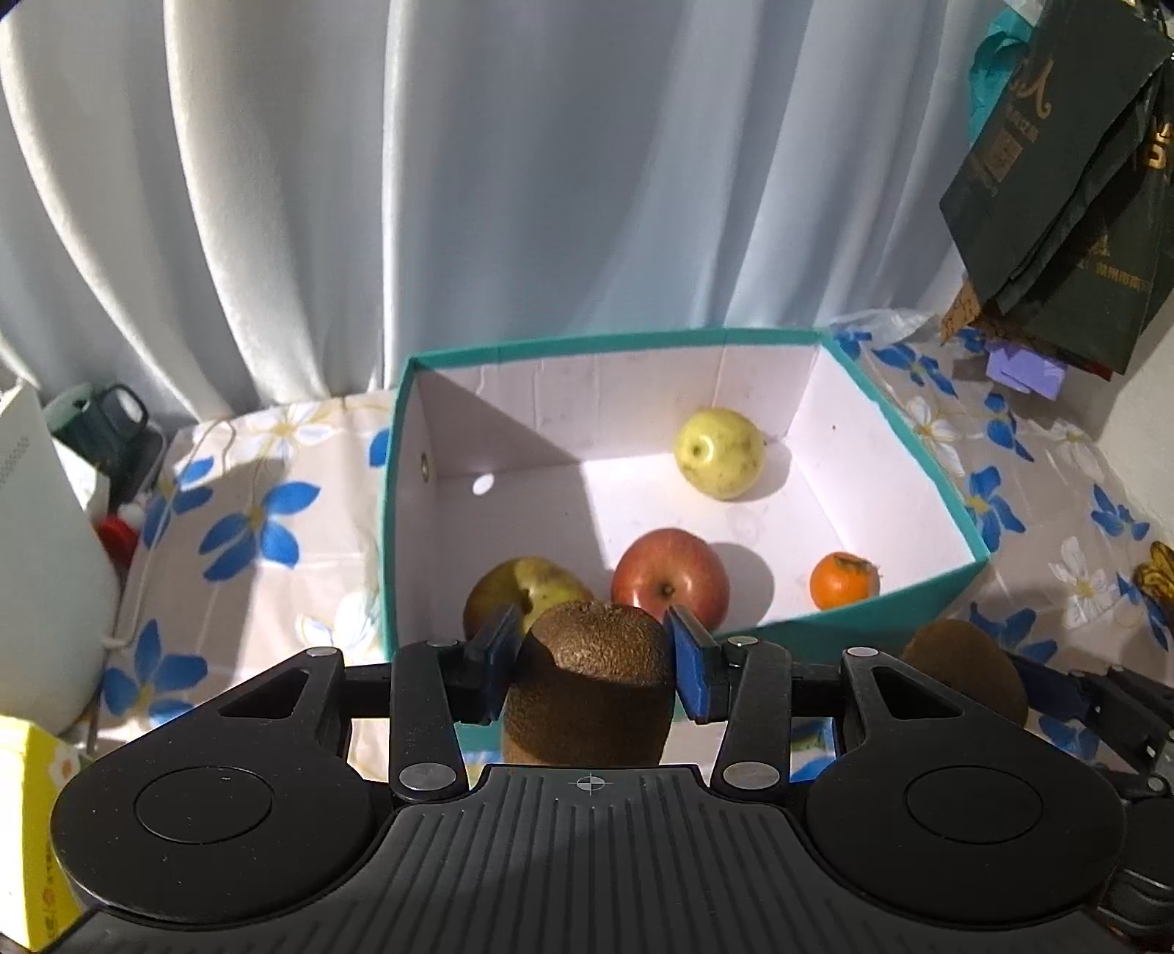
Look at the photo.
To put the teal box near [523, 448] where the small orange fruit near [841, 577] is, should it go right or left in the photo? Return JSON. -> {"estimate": "right"}
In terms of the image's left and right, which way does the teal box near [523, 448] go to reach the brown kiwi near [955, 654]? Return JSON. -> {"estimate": "right"}
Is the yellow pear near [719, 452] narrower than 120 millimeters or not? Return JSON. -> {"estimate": true}
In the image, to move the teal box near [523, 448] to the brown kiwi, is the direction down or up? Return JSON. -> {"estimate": "down"}
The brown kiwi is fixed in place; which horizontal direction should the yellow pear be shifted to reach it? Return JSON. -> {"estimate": "right"}
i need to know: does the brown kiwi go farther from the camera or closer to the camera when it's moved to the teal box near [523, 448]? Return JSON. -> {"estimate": "farther"}
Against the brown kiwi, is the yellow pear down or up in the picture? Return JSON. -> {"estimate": "up"}
